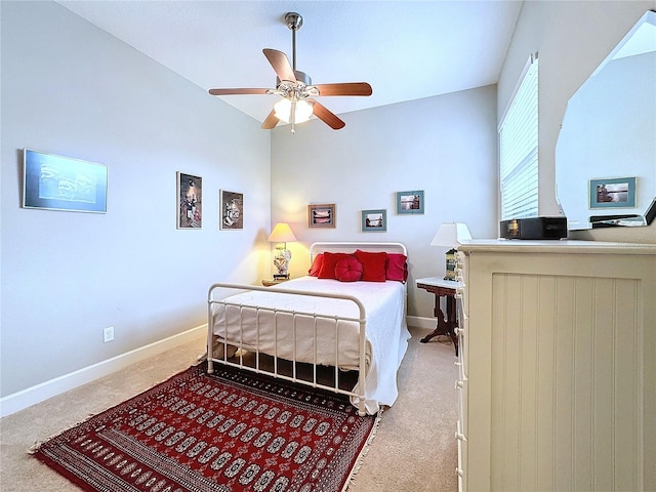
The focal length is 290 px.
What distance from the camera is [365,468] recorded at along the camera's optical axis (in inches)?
57.1

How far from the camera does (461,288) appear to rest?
3.76 feet

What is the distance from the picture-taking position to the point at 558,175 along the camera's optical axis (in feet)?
4.66

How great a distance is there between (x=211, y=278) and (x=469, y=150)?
3.43 m

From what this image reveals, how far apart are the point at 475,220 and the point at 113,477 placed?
367 cm

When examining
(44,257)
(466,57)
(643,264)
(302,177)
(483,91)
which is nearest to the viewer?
(643,264)

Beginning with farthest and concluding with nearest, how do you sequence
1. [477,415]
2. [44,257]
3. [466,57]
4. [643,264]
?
1. [466,57]
2. [44,257]
3. [477,415]
4. [643,264]

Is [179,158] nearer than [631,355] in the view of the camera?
No

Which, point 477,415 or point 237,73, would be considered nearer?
point 477,415

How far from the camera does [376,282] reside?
11.0 ft

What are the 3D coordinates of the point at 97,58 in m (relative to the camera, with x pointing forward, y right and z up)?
(2.36, -1.89, 1.54)

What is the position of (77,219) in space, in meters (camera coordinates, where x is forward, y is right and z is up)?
(2.24, -1.96, 0.20)

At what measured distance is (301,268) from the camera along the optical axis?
4293 mm

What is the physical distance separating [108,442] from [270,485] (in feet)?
3.25

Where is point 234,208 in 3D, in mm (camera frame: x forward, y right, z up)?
(3814, -1246, 497)

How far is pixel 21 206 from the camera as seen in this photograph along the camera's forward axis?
1939 millimetres

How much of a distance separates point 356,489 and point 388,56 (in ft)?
10.5

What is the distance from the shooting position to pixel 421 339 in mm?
3189

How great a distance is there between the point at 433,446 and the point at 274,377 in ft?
4.03

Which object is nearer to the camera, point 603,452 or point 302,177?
point 603,452

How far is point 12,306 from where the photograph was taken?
1921mm

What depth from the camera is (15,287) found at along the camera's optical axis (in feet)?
6.33

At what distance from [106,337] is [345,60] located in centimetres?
329
